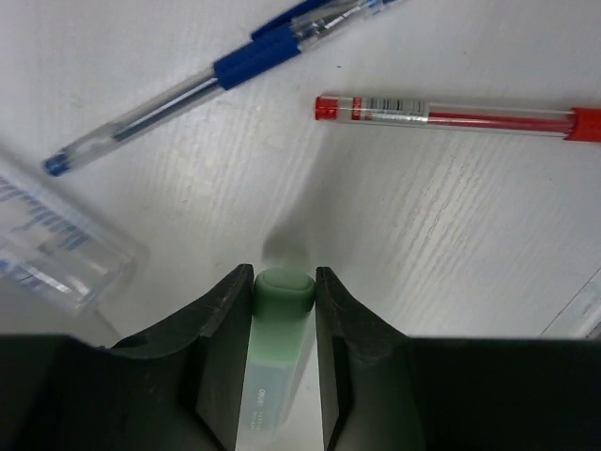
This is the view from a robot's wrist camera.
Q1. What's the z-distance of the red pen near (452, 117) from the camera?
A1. 12.0 centimetres

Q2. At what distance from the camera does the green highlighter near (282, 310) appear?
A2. 13.3 centimetres

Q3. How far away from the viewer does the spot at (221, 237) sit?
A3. 15.5 centimetres

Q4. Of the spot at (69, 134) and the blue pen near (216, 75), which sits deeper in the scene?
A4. the spot at (69, 134)

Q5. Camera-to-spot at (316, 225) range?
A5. 14.8 centimetres

